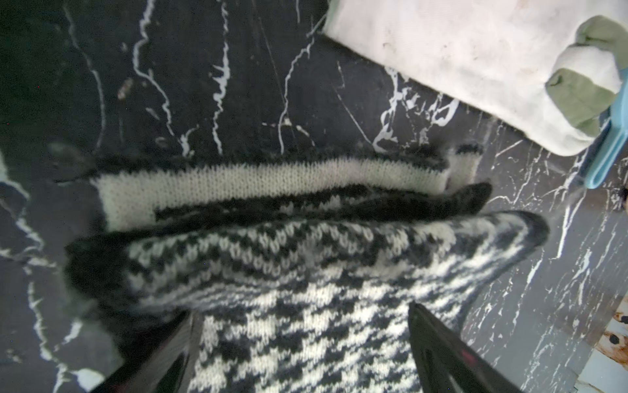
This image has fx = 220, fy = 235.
* **the long knitted black-and-white scarf sideways distance from gripper:** 0.3 centimeters to the left
* **the long knitted black-and-white scarf depth from viewpoint:** 8.4 centimeters
